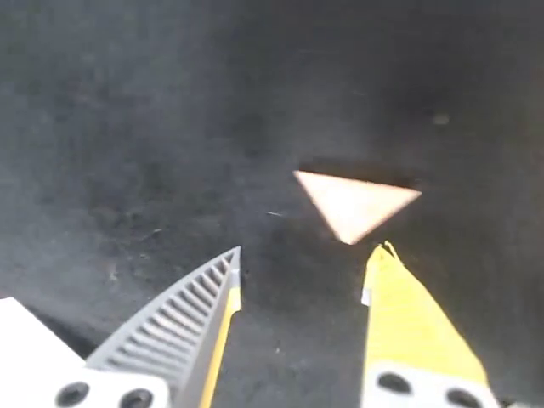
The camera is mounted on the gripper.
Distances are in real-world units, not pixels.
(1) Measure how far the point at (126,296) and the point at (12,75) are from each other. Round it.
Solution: 0.10 m
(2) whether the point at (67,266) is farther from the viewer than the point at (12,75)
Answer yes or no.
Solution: yes
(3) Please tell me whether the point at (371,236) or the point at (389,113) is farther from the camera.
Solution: the point at (371,236)
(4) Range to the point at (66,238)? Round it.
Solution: 0.15 m
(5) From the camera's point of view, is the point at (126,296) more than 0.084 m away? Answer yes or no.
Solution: yes
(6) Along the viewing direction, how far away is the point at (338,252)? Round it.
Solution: 0.17 m
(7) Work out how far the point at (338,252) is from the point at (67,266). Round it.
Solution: 0.12 m
